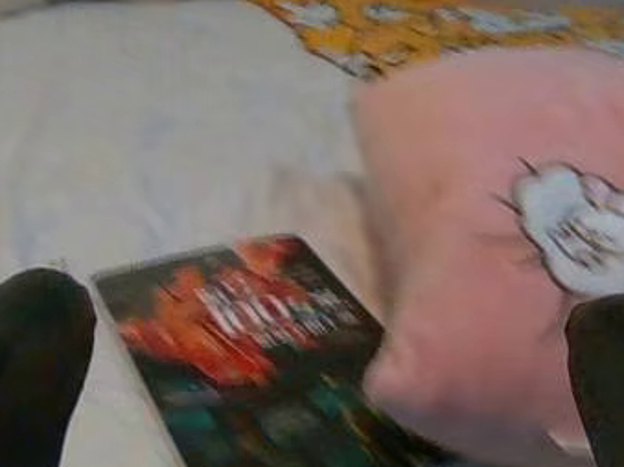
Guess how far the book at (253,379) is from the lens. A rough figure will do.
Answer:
Approximately 40 centimetres
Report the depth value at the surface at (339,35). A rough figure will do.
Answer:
Approximately 112 centimetres
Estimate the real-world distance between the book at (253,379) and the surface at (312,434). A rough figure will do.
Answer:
Approximately 5 centimetres
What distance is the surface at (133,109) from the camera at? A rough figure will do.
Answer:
Approximately 79 centimetres
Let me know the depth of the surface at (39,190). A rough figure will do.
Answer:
Approximately 59 centimetres
